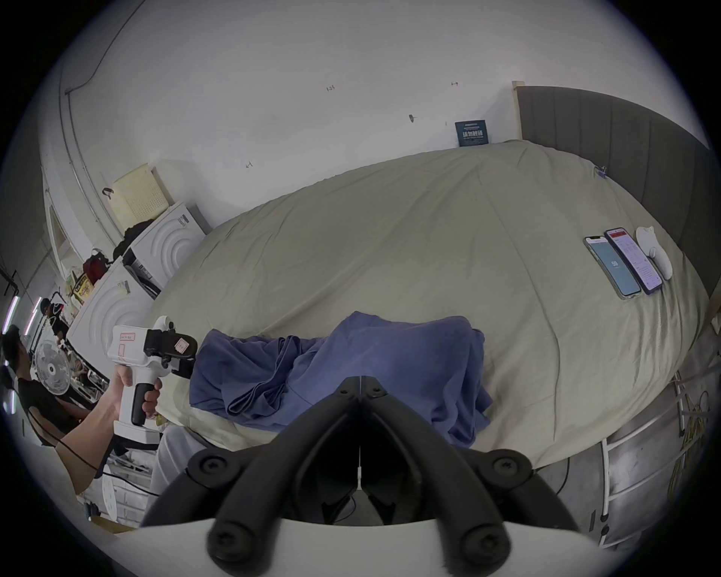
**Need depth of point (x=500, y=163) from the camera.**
525 mm.

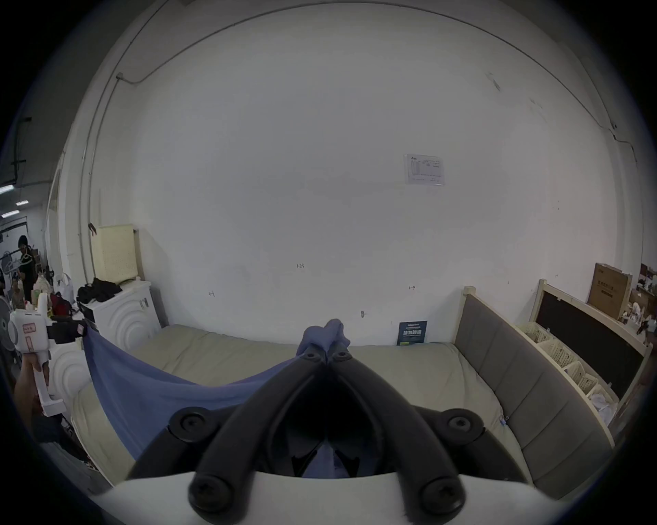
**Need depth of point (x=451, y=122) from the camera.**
773 mm.

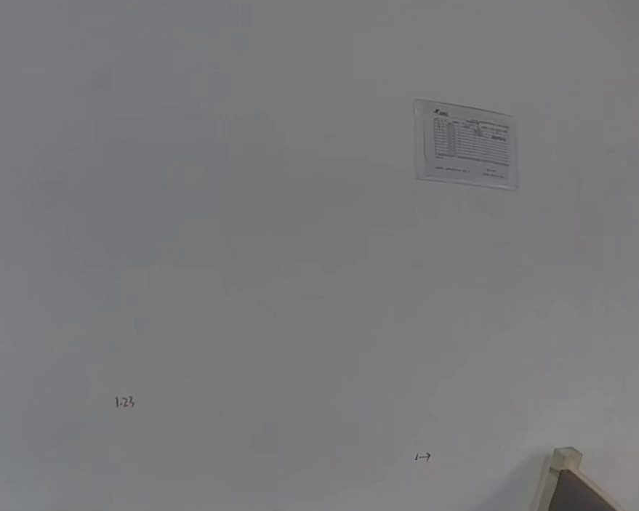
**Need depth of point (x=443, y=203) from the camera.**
784 mm.

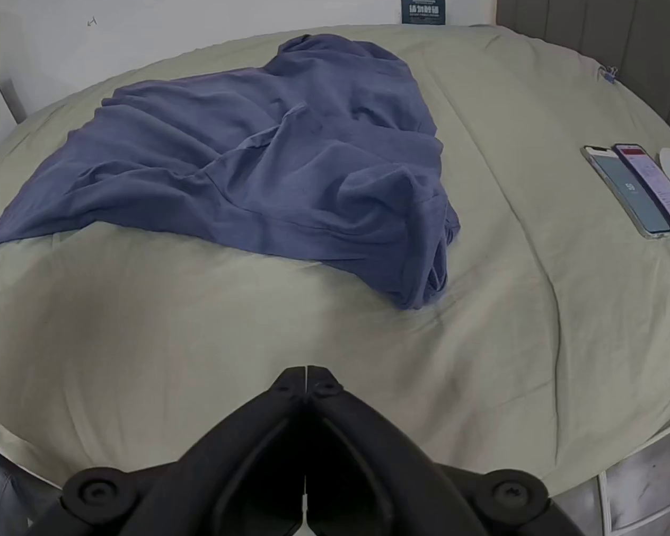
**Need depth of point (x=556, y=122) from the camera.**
309 mm.

